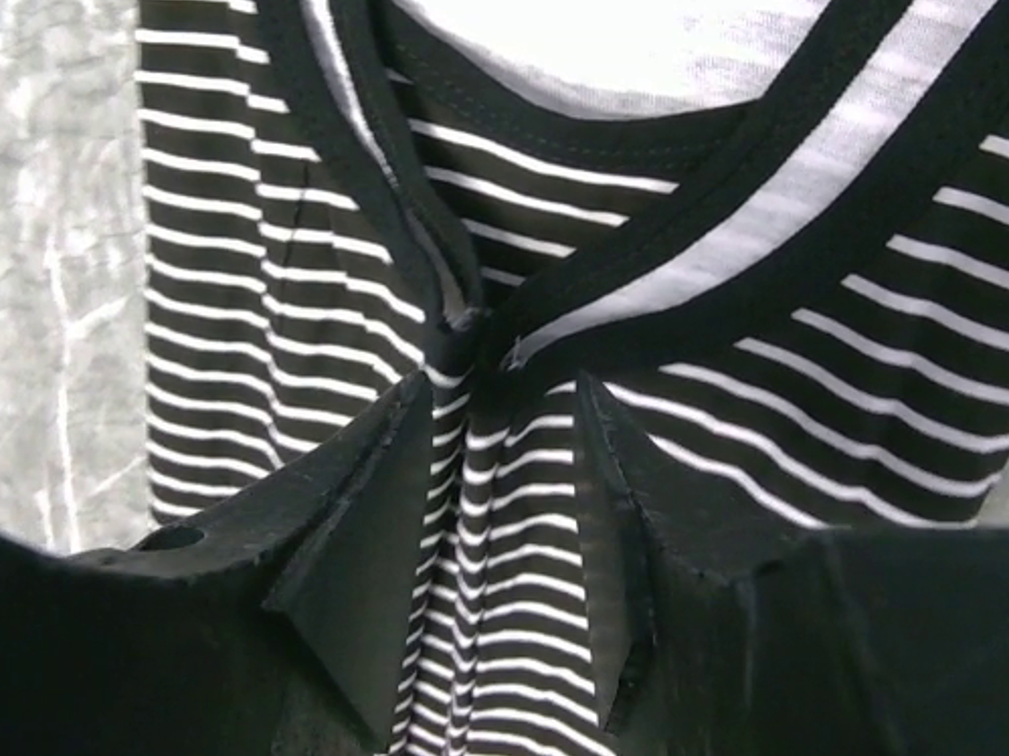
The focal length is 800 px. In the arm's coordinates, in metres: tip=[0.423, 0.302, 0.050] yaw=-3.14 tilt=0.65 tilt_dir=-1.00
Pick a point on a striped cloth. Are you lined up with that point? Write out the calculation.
Striped cloth: pixel (836, 342)
Spot straight below the gripper: (544, 350)
Error right in the picture: about 0.058 m
Error up in the picture: about 0.009 m
Picture right, in the arm's axes = (cos(yaw), sin(yaw)) = (cos(-3.14), sin(-3.14)) = (-1.000, -0.002)
Picture up, in the arm's axes = (-sin(yaw), cos(yaw)) = (0.002, -1.000)
Move = error right * picture right + error up * picture up = 0.058 * (-1.000, -0.002) + 0.009 * (0.002, -1.000) = (-0.058, -0.009) m
New position = tip + move = (0.423, 0.302) + (-0.058, -0.009) = (0.365, 0.293) m
Distance to move = sqrt((-0.058)^2 + (-0.009)^2) = 0.059 m
Lined up (within 0.02 m)? 0.059 >= 0.02, so no
